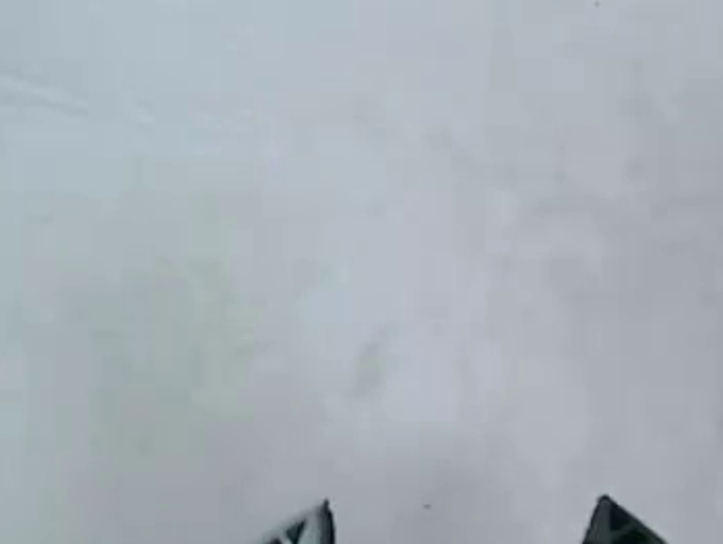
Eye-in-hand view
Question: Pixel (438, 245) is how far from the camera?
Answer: 17.5 cm

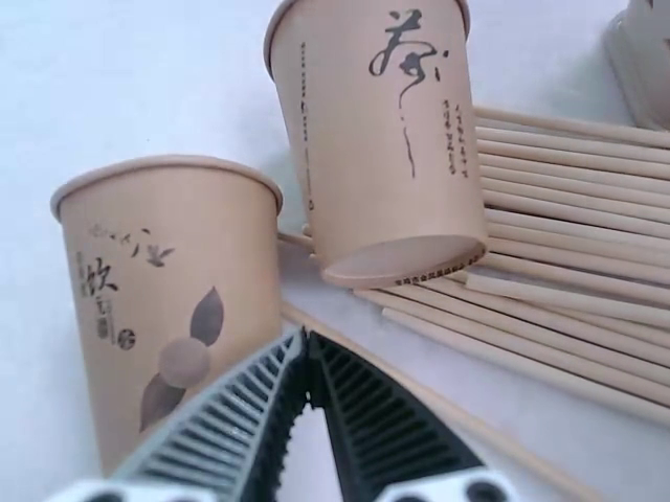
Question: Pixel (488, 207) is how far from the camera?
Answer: 17.2 cm

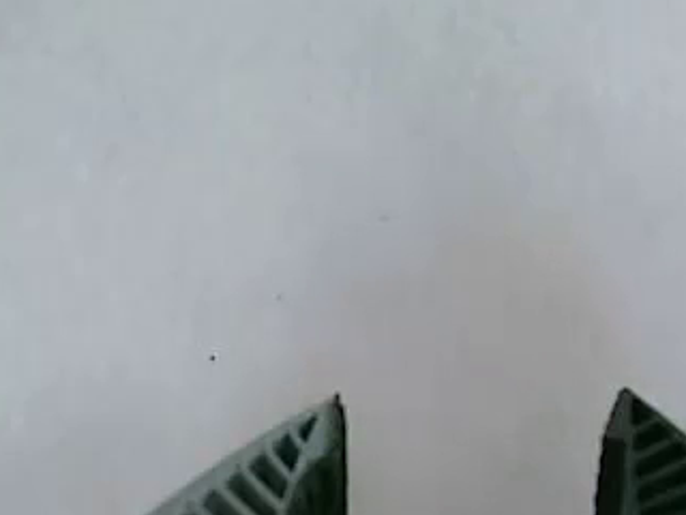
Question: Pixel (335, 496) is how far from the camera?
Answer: 11.6 cm

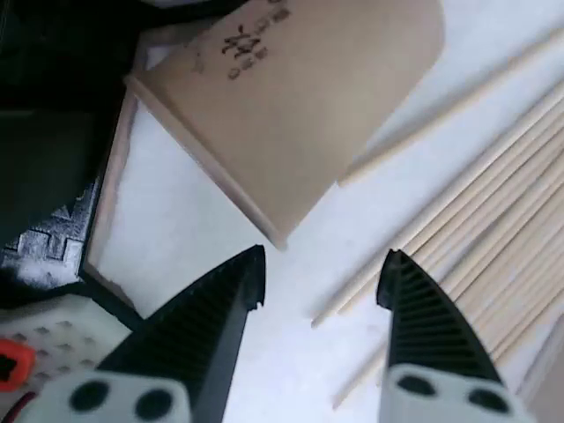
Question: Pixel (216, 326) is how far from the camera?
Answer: 9.8 cm

